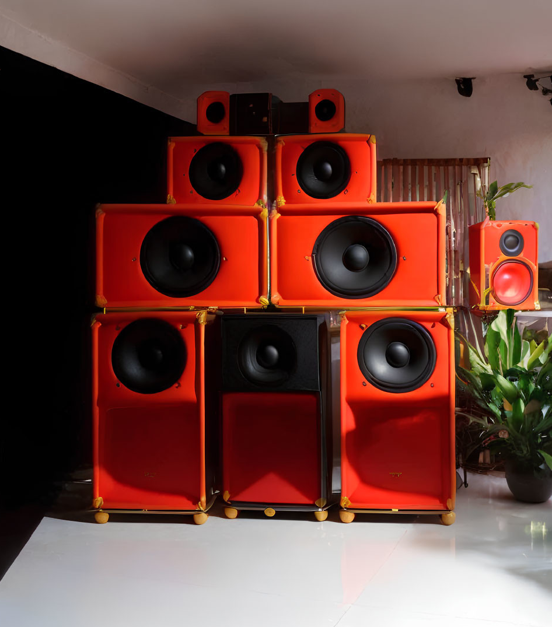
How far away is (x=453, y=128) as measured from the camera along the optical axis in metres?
3.21

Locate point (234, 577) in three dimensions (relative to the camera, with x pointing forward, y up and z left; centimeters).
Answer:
(156, -68, 11)

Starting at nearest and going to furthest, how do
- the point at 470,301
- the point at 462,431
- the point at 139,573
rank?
the point at 139,573
the point at 462,431
the point at 470,301

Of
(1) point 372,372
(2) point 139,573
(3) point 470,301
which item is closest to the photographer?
(2) point 139,573

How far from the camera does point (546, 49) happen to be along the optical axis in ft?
9.20

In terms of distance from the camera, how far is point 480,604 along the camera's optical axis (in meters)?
1.39

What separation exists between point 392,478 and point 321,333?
0.52 meters

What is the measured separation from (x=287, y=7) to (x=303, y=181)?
79cm

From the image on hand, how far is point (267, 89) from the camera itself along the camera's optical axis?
3182mm

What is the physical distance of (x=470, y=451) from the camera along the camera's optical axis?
2085 millimetres

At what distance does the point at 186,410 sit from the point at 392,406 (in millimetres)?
661

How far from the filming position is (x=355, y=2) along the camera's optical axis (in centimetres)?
232

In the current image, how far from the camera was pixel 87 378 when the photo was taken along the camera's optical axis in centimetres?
250

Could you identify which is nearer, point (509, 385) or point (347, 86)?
point (509, 385)

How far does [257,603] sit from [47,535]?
0.79 metres

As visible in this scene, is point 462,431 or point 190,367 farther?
point 462,431

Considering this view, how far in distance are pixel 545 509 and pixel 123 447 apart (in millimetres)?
1438

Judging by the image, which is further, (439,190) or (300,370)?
(439,190)

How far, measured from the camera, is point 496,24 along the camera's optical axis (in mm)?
2519

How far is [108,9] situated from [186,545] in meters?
1.94

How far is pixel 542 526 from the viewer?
6.20 ft

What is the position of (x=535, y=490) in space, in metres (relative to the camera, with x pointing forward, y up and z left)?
(2.12, -0.62, -0.90)

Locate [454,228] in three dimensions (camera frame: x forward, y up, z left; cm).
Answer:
(316, 44, -93)
